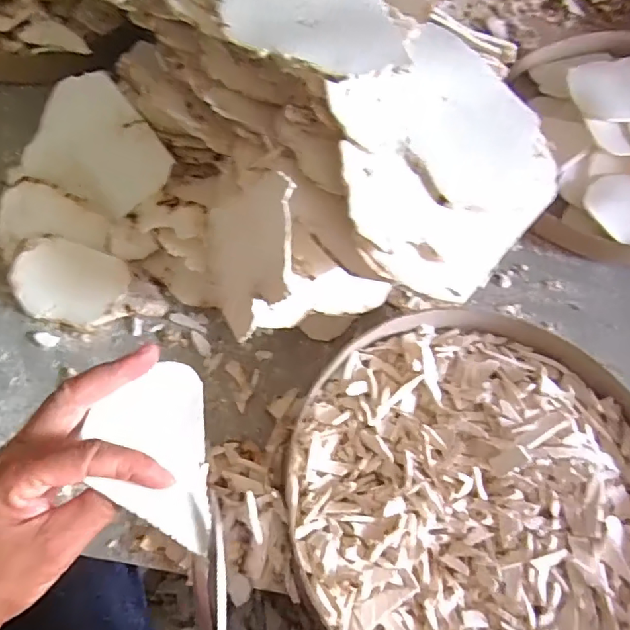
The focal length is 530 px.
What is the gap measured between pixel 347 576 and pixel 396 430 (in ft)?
0.377

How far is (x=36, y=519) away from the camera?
0.842ft

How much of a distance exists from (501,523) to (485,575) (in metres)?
0.039

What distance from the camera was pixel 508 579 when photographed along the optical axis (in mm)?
374

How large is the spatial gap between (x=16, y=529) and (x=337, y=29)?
1.190 ft

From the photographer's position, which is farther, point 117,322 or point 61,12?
point 61,12

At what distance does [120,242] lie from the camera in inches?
17.82

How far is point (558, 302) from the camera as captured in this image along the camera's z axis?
537 millimetres

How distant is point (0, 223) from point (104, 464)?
315 millimetres

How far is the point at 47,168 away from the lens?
0.493 meters

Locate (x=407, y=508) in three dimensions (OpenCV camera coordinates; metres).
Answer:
(0.070, 0.145, 0.398)

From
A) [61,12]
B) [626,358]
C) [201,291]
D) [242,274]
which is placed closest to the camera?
[242,274]

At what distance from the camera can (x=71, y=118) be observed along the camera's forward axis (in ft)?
1.600

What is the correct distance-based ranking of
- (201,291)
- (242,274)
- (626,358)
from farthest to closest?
1. (626,358)
2. (201,291)
3. (242,274)

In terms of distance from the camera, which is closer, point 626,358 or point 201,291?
point 201,291

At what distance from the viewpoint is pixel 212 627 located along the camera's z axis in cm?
26.1

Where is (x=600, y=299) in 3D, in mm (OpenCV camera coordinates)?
(289, -16, 538)

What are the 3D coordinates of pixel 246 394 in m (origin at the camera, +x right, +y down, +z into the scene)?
(-0.058, 0.067, 0.450)

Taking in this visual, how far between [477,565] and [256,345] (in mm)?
246

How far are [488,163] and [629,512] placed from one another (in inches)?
11.32

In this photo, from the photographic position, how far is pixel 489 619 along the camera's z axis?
37.1cm

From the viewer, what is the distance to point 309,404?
430mm
